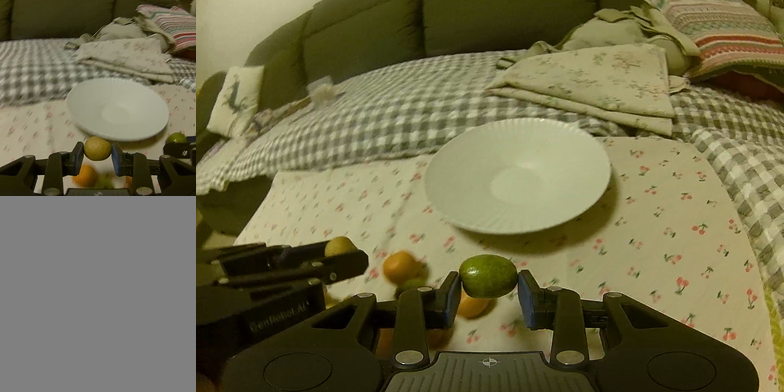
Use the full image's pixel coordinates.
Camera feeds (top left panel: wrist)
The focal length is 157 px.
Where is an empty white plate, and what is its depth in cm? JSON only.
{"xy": [119, 108], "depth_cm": 36.1}
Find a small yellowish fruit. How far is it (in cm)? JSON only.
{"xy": [97, 149], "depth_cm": 14.2}
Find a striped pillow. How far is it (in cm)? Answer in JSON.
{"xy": [182, 26], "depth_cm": 54.9}
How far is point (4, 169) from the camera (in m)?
0.072
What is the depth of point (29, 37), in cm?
71.0
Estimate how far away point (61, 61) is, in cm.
43.5
